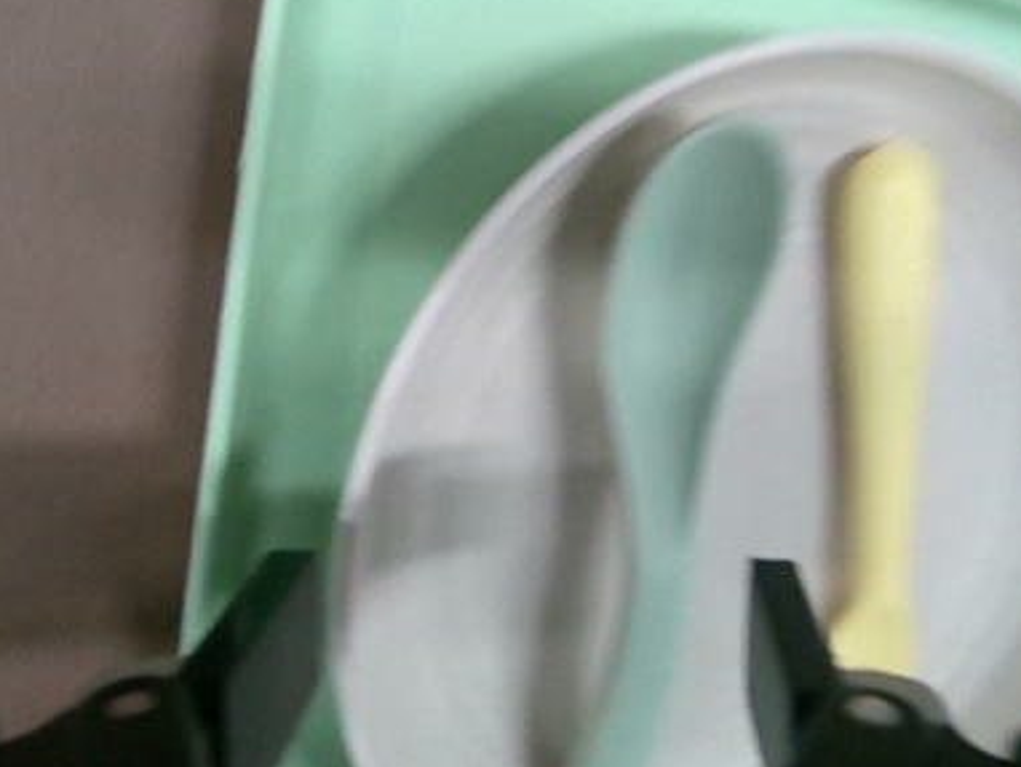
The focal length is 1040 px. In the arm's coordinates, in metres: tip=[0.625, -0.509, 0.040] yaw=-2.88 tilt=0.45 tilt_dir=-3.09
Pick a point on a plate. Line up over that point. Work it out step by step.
Plate: at (477, 583)
Spot straight below the gripper: (474, 565)
Gap right in the image ≈ 0.000 m
Gap up in the image ≈ -0.003 m
Image right, in the arm's axes = (cos(yaw), sin(yaw)) = (cos(-2.88), sin(-2.88)) = (-0.966, -0.259)
Image up, in the arm's axes = (-sin(yaw), cos(yaw)) = (0.259, -0.966)
Move = gap right × image right + gap up × image up = 0.000 × (-0.966, -0.259) + (-0.003) × (0.259, -0.966) = (-0.001, 0.003) m
Target = tip + move = (0.625, -0.509) + (-0.001, 0.003) = (0.624, -0.506) m
Length of the move = √((-0.001)² + 0.003²) = 0.003 m
Lined up to begin with (within 0.02 m)? 0.003 < 0.02, so yes
